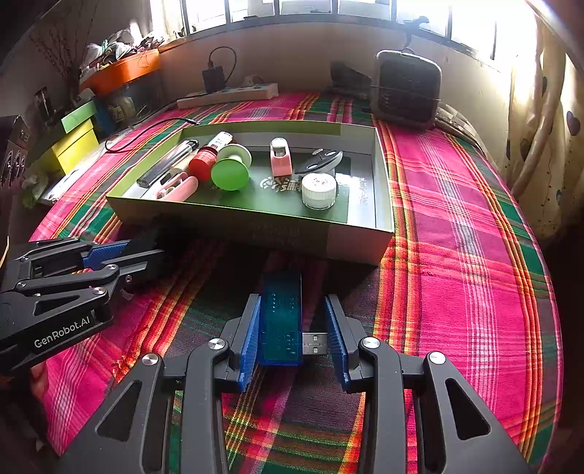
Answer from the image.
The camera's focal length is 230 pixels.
[request] With the white cap near (319, 186) as the goal, is the required motion of the pink case near (183, 185) to the left or to the right in the image?
A: right
B: left
[reply] A: right
[request] Is the width of the white cap near (319, 186) under 70 millimetres?
A: Yes
B: No
[reply] A: Yes
